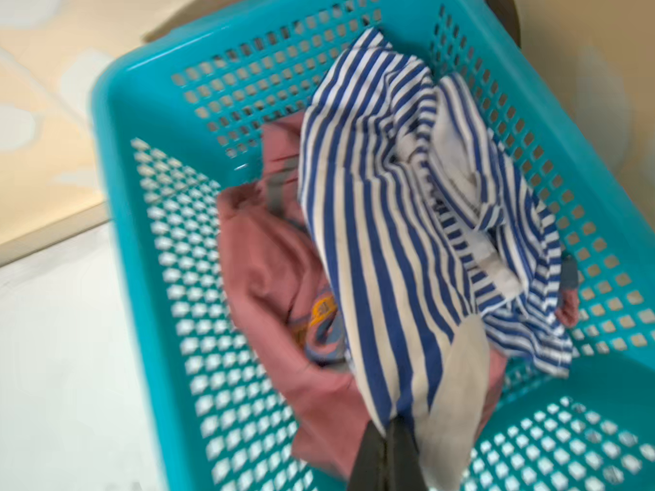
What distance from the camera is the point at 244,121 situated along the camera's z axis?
29.7 cm

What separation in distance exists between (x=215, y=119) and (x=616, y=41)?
28.0 centimetres

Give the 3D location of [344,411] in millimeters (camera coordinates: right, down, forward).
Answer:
(12, 98, 204)

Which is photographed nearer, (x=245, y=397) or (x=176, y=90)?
(x=245, y=397)

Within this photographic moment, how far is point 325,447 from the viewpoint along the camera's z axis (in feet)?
0.660

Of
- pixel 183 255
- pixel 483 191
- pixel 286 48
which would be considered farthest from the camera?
pixel 286 48

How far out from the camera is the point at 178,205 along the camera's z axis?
25.1 centimetres

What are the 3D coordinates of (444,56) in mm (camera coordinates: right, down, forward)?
(94, -141, 250)

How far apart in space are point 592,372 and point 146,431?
331 millimetres

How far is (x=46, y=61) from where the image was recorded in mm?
253

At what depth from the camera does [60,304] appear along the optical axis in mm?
338

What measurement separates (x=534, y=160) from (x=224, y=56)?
0.744 ft

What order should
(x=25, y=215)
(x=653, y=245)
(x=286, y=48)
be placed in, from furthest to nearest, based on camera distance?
(x=25, y=215) > (x=286, y=48) > (x=653, y=245)

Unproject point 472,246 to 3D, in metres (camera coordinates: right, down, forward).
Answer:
(0.098, 0.000, 0.206)

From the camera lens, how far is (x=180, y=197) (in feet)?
0.847

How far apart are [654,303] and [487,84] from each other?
0.525 feet

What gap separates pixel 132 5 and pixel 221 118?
0.079m

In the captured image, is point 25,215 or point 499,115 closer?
point 499,115

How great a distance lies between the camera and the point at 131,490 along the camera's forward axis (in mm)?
270

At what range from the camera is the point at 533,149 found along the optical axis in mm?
188

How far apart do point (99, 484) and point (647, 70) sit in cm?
44.1

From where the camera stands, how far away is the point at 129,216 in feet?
0.708

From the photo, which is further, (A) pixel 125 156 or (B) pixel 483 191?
(A) pixel 125 156
